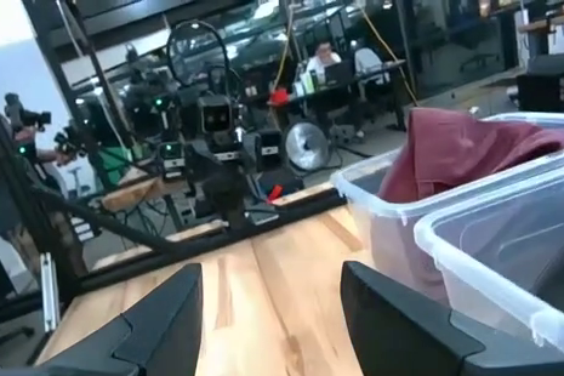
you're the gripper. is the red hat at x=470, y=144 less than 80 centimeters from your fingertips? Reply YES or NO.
YES.
